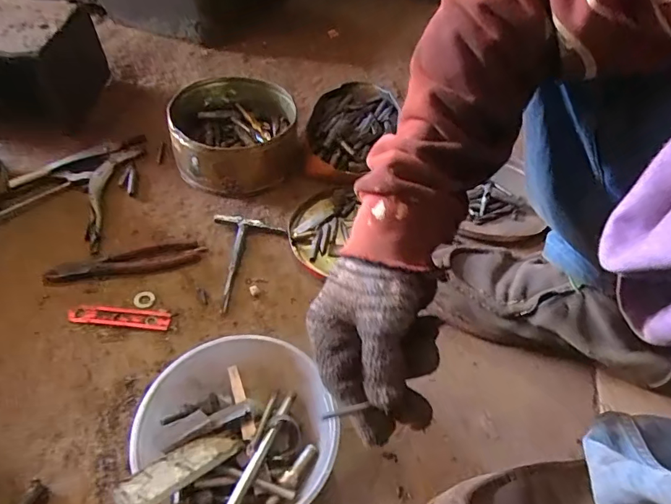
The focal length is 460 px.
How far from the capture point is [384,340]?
324 mm

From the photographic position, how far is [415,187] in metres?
0.327

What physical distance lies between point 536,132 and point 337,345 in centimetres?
27.3

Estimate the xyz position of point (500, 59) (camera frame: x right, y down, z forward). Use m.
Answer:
(0.110, -0.129, 0.308)

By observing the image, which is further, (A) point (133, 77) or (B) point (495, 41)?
(A) point (133, 77)

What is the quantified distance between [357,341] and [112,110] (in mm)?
702

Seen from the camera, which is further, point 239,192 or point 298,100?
point 298,100

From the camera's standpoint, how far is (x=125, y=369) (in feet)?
1.547

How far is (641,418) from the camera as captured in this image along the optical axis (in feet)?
1.122

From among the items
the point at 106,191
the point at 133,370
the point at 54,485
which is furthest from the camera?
the point at 106,191

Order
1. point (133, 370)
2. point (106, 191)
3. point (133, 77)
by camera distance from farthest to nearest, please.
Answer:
point (133, 77)
point (106, 191)
point (133, 370)

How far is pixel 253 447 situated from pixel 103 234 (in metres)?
0.337

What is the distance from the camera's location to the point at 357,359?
0.341 m

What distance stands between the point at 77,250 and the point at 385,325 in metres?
0.429

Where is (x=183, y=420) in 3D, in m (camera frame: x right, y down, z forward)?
(-0.137, 0.152, 0.410)

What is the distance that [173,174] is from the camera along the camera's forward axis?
650 millimetres

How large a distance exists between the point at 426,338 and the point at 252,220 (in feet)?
1.127

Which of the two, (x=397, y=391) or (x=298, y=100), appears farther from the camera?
(x=298, y=100)

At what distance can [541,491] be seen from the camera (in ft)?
1.212

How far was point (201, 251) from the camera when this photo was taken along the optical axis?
0.582m

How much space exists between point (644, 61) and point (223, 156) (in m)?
0.455

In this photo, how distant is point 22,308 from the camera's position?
0.495 meters

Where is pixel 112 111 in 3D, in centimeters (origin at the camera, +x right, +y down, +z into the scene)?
(-40.0, -25.2, 80.8)
